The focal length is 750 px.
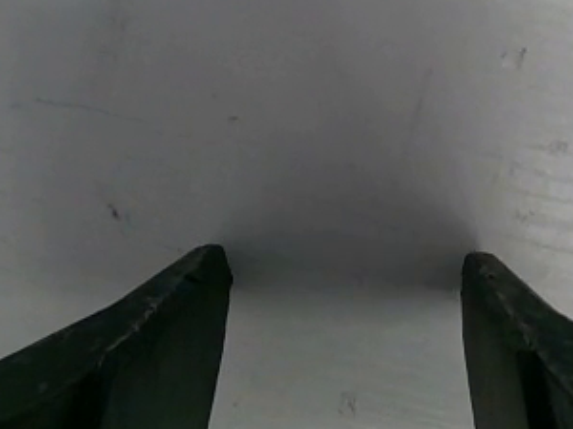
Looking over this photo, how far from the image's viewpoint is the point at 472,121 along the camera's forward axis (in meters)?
0.14

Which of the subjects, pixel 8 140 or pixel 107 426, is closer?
pixel 107 426

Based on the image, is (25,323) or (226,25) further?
(25,323)

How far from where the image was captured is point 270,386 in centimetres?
16.6

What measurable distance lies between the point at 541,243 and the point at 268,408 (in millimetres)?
70

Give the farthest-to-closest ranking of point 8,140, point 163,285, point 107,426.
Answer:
point 8,140 > point 163,285 > point 107,426

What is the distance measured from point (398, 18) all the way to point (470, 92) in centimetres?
1.9

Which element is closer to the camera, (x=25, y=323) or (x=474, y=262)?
(x=474, y=262)

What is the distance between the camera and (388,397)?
0.539 feet

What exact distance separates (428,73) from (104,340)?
2.81 inches

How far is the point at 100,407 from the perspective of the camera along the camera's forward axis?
8.6 cm

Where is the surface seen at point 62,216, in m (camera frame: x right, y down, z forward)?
(-0.044, 0.000, 0.153)

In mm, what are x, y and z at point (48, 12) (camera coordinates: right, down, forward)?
(-41, -35, 134)

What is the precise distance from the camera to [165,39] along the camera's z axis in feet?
0.44

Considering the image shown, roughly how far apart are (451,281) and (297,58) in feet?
0.18

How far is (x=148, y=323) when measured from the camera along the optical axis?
0.11 metres

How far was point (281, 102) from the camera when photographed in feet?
0.45

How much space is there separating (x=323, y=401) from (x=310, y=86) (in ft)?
0.23

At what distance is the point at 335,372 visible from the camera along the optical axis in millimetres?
163

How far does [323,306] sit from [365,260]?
1.4cm

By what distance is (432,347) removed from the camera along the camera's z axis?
0.16m

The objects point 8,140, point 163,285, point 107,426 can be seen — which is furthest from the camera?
point 8,140

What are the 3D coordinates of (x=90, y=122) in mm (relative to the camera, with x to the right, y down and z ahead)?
(-36, -17, 143)
